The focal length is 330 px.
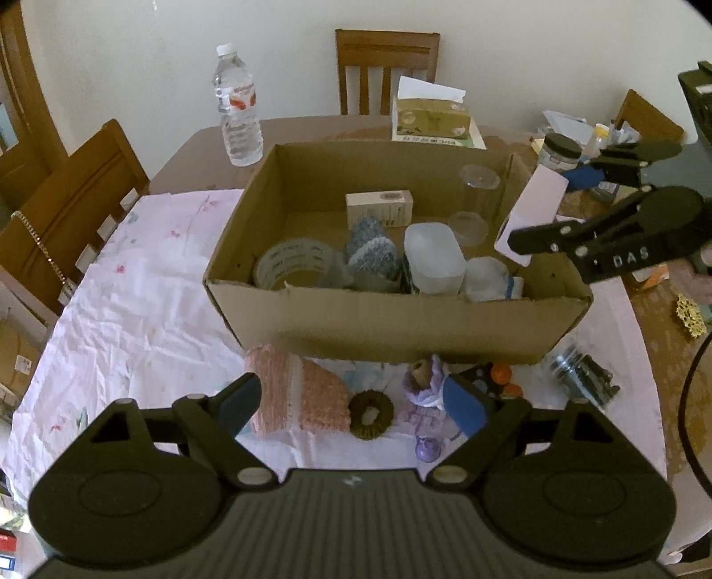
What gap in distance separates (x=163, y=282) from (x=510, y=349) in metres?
0.38

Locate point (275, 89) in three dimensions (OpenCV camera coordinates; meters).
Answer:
(-0.319, -0.871, 1.151)

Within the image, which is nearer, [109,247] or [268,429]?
[268,429]

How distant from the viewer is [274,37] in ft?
3.16

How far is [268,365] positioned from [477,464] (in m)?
0.19

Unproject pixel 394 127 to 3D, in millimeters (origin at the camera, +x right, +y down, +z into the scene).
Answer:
(76, -308, 534)

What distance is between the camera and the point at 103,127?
1.473 ft

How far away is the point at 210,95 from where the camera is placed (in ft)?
3.79

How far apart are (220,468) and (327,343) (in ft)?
0.68

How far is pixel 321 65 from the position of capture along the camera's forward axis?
106.5 centimetres

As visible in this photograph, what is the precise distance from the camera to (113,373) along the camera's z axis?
285mm

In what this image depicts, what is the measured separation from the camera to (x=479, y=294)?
0.947 feet

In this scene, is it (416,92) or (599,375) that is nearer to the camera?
(599,375)

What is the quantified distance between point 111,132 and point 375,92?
3.259 feet

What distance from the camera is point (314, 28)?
0.94m

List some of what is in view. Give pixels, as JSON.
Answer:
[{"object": "brown ring", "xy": [371, 414]}]

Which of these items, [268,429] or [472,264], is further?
[472,264]

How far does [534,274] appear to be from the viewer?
0.985ft
